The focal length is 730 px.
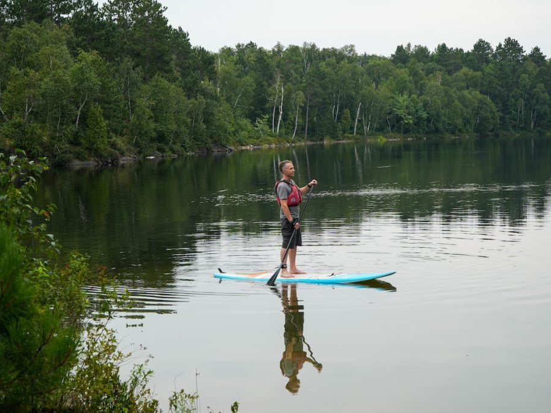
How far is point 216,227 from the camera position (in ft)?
77.0

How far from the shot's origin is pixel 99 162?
63.8m

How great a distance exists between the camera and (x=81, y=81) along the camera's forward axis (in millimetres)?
59977

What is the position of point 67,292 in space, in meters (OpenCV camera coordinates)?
(-2.23, 0.92, 7.82)

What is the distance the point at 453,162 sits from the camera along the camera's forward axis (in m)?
58.1

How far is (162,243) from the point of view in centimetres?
1990

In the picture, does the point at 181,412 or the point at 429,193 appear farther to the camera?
the point at 429,193

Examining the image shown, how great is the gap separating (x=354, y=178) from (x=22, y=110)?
29389 mm

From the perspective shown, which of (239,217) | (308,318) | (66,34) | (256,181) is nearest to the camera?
(308,318)

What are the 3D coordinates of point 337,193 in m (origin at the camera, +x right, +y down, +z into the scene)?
(2.95, -0.60, 34.47)

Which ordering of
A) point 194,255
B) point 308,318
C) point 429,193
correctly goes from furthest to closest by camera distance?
1. point 429,193
2. point 194,255
3. point 308,318

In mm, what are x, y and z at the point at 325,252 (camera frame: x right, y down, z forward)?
(1223, 1120, 17721)

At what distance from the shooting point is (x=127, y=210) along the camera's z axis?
28901 millimetres

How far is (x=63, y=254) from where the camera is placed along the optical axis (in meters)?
17.8

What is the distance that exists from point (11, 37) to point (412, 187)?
41.0 meters

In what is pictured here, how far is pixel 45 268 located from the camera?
30.6ft

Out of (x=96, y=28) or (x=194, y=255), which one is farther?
(x=96, y=28)

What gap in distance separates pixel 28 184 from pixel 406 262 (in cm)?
969

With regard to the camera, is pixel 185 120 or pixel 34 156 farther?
pixel 185 120

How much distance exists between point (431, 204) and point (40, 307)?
2383cm

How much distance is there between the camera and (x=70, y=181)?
148 ft

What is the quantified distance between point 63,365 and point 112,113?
64434 millimetres

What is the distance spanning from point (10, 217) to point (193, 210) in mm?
21227
